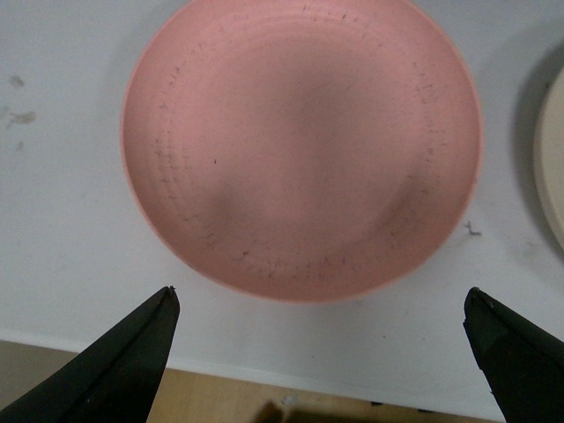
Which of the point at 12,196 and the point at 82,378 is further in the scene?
the point at 12,196

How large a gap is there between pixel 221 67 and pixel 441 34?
0.149 m

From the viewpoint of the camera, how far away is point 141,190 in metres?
0.209

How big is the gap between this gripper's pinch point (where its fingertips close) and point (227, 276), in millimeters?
109

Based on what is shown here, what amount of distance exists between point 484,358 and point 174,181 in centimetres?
19.3

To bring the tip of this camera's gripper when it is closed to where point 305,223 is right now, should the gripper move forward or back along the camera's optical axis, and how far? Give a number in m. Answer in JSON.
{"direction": "forward", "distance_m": 0.128}

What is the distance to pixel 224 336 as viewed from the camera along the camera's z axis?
21.9 cm

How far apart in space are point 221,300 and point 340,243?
84 mm

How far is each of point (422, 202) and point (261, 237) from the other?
4.19 inches

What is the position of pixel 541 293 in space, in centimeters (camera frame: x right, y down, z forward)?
(16.6, 4.9, 22.2)

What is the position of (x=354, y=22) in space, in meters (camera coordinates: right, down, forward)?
(0.053, -0.141, 0.254)

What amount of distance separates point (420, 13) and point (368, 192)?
123mm

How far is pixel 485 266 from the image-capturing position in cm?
22.7

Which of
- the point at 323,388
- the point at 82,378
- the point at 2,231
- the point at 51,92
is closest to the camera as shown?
the point at 82,378

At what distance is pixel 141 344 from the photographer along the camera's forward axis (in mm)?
79

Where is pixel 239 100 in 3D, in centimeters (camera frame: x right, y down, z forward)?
(-3.0, -8.3, 24.9)

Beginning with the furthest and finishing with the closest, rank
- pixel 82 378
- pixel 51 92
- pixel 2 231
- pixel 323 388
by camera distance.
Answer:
1. pixel 51 92
2. pixel 2 231
3. pixel 323 388
4. pixel 82 378

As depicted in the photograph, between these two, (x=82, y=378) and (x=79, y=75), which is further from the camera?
(x=79, y=75)

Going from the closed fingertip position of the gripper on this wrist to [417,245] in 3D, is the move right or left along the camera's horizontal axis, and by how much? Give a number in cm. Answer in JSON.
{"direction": "right", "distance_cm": 7.2}

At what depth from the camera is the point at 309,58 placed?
0.255 m

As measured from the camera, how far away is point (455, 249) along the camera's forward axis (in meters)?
0.230

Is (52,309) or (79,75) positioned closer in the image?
(52,309)

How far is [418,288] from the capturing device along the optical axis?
225mm

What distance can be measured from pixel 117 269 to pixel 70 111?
0.397ft

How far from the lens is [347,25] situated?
25.6 cm

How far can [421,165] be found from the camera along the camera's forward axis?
0.236 metres

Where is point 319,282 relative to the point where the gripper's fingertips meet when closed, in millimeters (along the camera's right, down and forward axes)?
(14, 18, 108)
